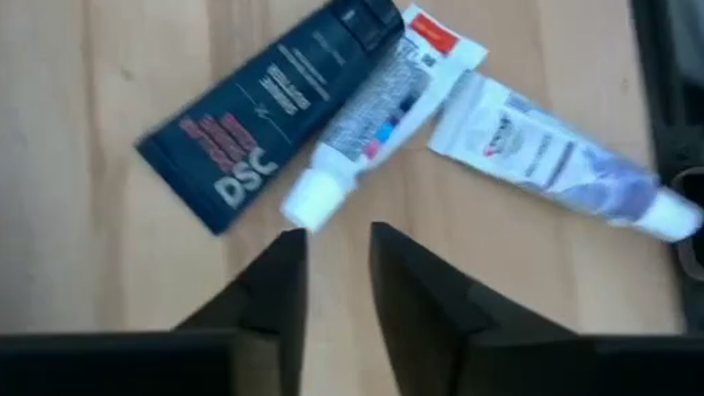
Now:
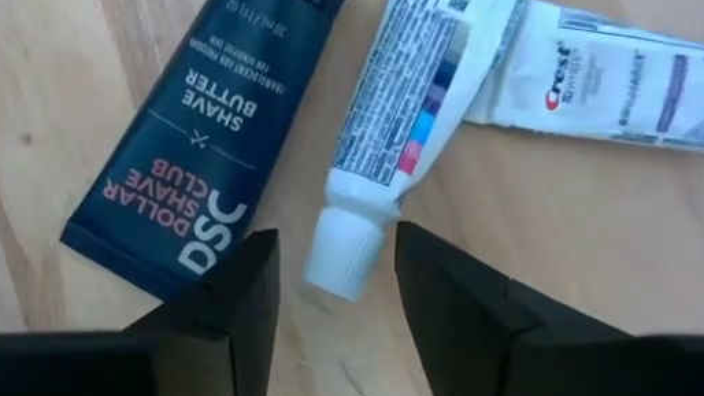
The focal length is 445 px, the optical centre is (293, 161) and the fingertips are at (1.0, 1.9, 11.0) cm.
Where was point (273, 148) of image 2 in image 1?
[306, 134]
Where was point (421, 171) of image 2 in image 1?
[377, 161]
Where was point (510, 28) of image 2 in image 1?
[456, 86]
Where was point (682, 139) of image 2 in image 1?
[558, 194]
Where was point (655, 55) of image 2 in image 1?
[557, 138]
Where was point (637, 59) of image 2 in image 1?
[546, 138]
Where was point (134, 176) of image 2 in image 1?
[208, 120]
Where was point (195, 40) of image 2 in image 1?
[282, 46]
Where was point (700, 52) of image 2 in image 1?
[583, 144]
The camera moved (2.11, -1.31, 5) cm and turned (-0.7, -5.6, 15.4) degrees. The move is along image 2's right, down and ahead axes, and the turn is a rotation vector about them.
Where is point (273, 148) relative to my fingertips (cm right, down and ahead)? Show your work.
Same point in image 1: (306, 134)
Lens distortion: small
Corrected for the turn = (306, 134) rotated by (0.7, 5.6, -15.4) degrees = (341, 120)
Parallax in x = 341 - 273 = 68 px
Pixels from centre = 341 - 293 = 48 px
Depth = (focal length · move right - pixels from centre · move ahead) / parallax = (445 · 2.11 - 48 · 5) / 68 = (938.95 - 240) / 68 = 698.95 / 68 = 10.3 cm
Right of the camera = (x - centre x) · depth / focal length = (273 - 293) · 10.3 / 445 = -0.5 cm
Down from the camera = (y - centre y) · depth / focal length = (148 - 161) · 10.3 / 445 = -0.3 cm
From the fingertips = (right, down, depth) - fingertips = (-0.5, -0.3, 10.3) - (1.0, 1.9, 11.0) = (-1.5, -2.2, -0.7) cm
If I closed now, would that point be between the fingertips? no
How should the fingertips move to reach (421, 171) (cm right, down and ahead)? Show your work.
Same point in image 1: (377, 161)
Lens distortion: small
Corrected for the turn = (377, 161) rotated by (0.7, 5.6, -15.4) degrees = (419, 127)
Parallax in y = 127 - 171 = -44 px
Pixels from centre = 127 - 161 = -34 px
Depth = (focal length · move down - pixels from centre · move ahead) / parallax = (445 · (-1.31) - (-34) · 5) / (-44) = (-582.95 - (-170)) / (-44) = -412.95 / (-44) = 9.4 cm
Right of the camera = (x - centre x) · depth / focal length = (421 - 293) · 9.4 / 445 = 2.7 cm
Down from the camera = (y - centre y) · depth / focal length = (171 - 161) · 9.4 / 445 = 0.2 cm
From the fingertips = (right, down, depth) - fingertips = (2.7, 0.2, 9.4) - (1.0, 1.9, 11.0) = (1.7, -1.7, -1.6) cm
If I closed now, would that point be between the fingertips? no
